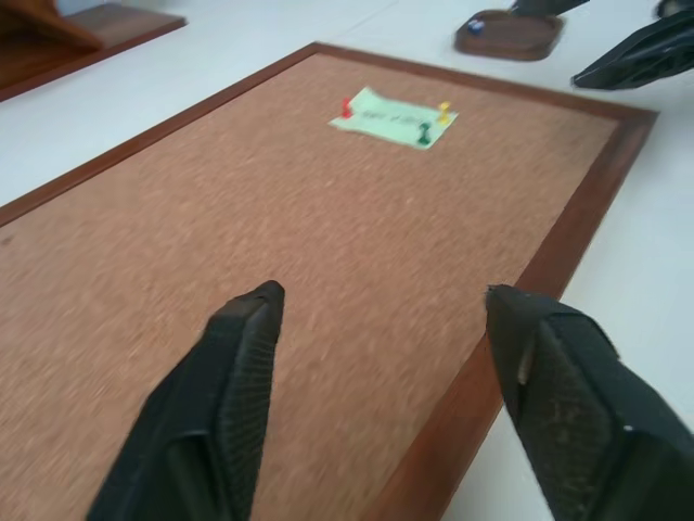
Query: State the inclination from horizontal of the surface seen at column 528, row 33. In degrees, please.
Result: Roughly 2 degrees.
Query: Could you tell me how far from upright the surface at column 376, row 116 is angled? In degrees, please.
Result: Roughly 90 degrees.
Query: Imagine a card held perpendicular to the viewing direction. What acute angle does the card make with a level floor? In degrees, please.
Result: Roughly 44 degrees.
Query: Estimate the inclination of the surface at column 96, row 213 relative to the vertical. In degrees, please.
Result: Roughly 89 degrees.
